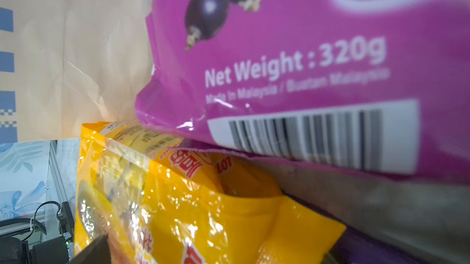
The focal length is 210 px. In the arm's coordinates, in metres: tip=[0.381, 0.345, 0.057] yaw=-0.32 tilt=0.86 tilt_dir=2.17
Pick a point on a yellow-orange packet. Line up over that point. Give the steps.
Yellow-orange packet: pixel (200, 216)
Going straight down, the gripper lands at: (212, 247)
Error right in the picture ≈ 0.013 m (as if seen from straight overhead; perspective puts the point's pixel left of the landing spot)
Error up in the picture ≈ 0.022 m
Picture right, in the arm's axes = (cos(yaw), sin(yaw)) = (cos(-0.32), sin(-0.32)) = (0.949, -0.315)
Picture up, in the arm's axes = (-sin(yaw), cos(yaw)) = (0.315, 0.949)
Move = error right * picture right + error up * picture up = 0.013 * (0.949, -0.315) + 0.022 * (0.315, 0.949) = (0.019, 0.017) m
New position = tip + move = (0.381, 0.345) + (0.019, 0.017) = (0.400, 0.362) m
Length of the move = sqrt(0.019^2 + 0.017^2) = 0.025 m
Lined up already (within 0.02 m)? 0.025 >= 0.02, so no
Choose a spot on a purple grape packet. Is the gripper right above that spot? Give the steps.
Purple grape packet: pixel (310, 58)
Going straight down, the gripper lands at: (212, 247)
Error right in the picture ≈ 0.050 m
Error up in the picture ≈ 0.065 m
Picture right, in the arm's axes = (cos(yaw), sin(yaw)) = (cos(-0.32), sin(-0.32)) = (0.949, -0.315)
Picture up, in the arm's axes = (-sin(yaw), cos(yaw)) = (0.315, 0.949)
Move = error right * picture right + error up * picture up = 0.050 * (0.949, -0.315) + 0.065 * (0.315, 0.949) = (0.068, 0.046) m
New position = tip + move = (0.381, 0.345) + (0.068, 0.046) = (0.449, 0.391) m
Length of the move = sqrt(0.068^2 + 0.046^2) = 0.082 m
Lined up (within 0.02 m)? 0.082 >= 0.02, so no
